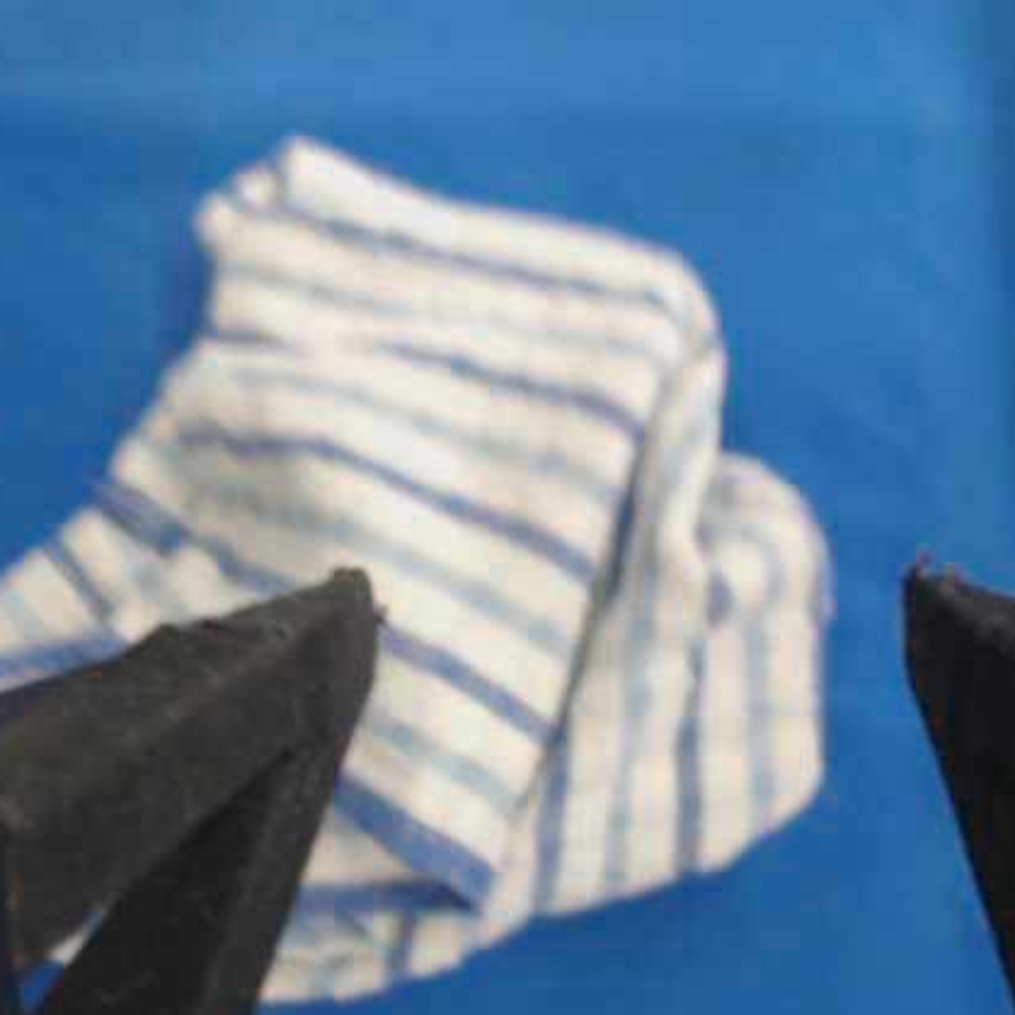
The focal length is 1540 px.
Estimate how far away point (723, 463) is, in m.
0.32
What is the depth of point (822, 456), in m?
0.33
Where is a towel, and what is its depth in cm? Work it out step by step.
Pixel: (478, 538)
Edge pixels: (151, 404), (755, 842)
Span in the image = sqrt((755 - 151)^2 + (842 - 404)^2) = 746 px
True span ≈ 15.4 cm
Distance from the camera = focal length * true span / span in the image = 1540 * 15.4 / 746 = 31.8 cm
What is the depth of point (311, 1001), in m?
0.29
